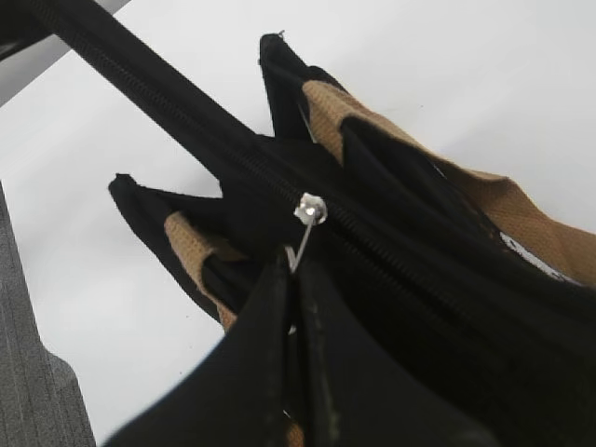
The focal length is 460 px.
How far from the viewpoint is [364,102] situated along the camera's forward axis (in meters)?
0.40

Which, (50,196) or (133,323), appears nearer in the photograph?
(133,323)

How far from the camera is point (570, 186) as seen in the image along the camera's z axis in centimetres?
30.6

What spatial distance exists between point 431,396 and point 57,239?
0.50m

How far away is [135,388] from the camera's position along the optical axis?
0.38m

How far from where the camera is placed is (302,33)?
463 millimetres

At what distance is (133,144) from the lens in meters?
0.50

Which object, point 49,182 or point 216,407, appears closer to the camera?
point 216,407

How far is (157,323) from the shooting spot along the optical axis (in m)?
0.39

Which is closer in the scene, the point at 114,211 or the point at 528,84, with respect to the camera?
the point at 528,84

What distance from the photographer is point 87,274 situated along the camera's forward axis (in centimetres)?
44.8

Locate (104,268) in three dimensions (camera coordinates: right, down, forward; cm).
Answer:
(-18.7, 6.0, 44.1)

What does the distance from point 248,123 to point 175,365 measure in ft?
0.74

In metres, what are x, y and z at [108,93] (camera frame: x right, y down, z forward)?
(-0.229, -0.135, 0.551)

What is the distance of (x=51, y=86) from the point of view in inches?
23.93

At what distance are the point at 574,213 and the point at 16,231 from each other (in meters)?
0.54

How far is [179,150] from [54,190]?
0.17 meters
